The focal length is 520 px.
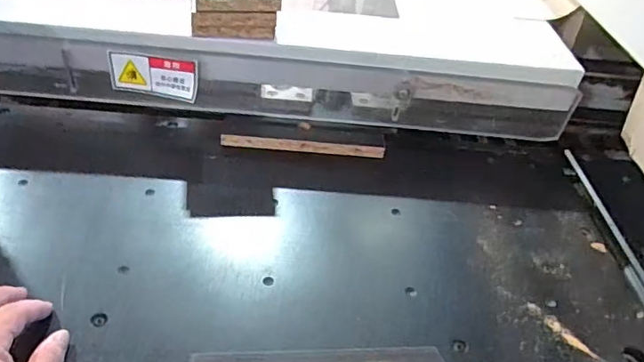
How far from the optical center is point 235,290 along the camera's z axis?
459 millimetres

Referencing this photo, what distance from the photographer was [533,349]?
0.451m

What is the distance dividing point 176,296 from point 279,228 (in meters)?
0.126

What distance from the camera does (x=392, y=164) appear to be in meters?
0.655

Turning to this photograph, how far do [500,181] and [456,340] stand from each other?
27.4 centimetres

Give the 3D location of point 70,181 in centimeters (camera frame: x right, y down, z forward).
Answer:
(-27.2, 0.1, 55.1)

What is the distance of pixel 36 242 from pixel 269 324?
0.239 m

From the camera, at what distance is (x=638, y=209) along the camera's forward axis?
0.625 metres

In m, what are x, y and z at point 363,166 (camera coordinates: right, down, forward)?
(0.050, -0.017, 0.647)

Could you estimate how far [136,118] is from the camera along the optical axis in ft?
2.136

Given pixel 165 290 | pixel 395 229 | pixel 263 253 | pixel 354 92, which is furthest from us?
pixel 354 92

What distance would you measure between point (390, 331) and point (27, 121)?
513 millimetres

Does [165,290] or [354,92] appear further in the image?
[354,92]

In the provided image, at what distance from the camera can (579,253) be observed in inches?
21.59

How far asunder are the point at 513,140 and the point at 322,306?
363 millimetres

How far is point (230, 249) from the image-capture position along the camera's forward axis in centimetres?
49.5

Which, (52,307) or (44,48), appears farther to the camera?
(44,48)

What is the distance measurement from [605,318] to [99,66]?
23.05 inches

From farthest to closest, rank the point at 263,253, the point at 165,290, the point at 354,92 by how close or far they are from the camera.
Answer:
the point at 354,92, the point at 263,253, the point at 165,290

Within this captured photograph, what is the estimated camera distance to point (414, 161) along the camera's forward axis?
661mm

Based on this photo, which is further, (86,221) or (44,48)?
(44,48)

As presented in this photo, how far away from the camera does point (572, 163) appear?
2.196 feet

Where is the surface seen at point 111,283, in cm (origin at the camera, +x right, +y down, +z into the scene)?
(-18.5, 9.0, 44.9)
